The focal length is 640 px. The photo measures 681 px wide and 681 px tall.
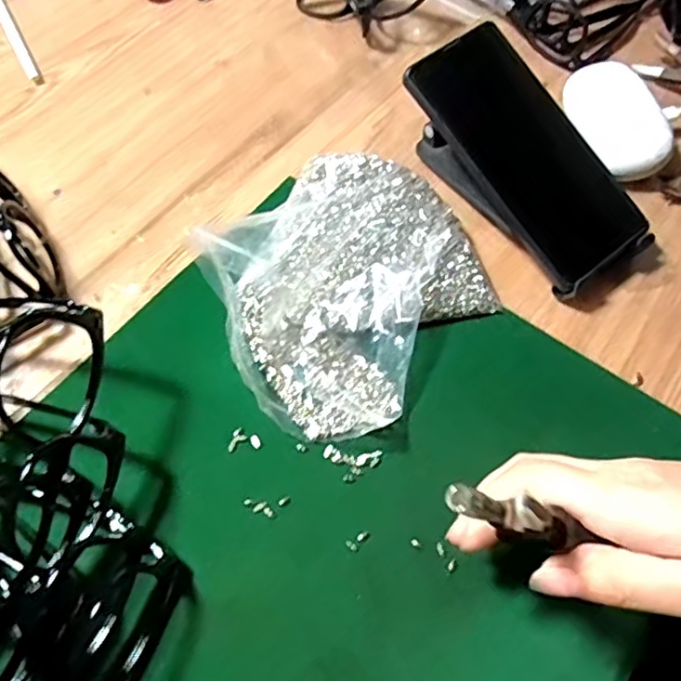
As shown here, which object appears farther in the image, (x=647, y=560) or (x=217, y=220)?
(x=217, y=220)

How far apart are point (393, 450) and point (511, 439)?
0.065 meters

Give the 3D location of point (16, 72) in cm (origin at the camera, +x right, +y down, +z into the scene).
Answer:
(-24.6, -20.3, 48.6)

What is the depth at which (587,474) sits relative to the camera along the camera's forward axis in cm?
23.6

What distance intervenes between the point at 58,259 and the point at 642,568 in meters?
0.360

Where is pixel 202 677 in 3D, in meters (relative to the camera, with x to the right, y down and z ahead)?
(-0.062, 0.152, 0.291)

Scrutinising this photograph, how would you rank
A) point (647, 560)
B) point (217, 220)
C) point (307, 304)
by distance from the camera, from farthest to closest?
point (217, 220) → point (307, 304) → point (647, 560)

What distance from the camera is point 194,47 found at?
19.91 inches

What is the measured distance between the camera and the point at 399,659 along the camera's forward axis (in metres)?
0.297

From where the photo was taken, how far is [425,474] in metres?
0.339

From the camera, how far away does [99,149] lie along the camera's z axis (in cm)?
44.8

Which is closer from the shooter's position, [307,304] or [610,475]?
[610,475]

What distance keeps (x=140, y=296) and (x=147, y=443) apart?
9.5 centimetres

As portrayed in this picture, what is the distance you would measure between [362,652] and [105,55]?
456 mm

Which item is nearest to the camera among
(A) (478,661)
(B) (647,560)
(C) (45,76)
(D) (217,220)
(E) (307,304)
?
(B) (647,560)

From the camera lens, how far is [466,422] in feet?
1.160

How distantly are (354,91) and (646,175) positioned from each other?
21.5cm

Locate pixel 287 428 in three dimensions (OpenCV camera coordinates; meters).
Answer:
(-0.028, 0.047, 0.344)

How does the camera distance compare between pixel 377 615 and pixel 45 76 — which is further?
pixel 45 76

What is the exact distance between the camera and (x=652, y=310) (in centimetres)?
38.7

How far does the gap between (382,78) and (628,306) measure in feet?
0.813

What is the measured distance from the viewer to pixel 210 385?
14.23 inches

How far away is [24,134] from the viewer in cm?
45.6
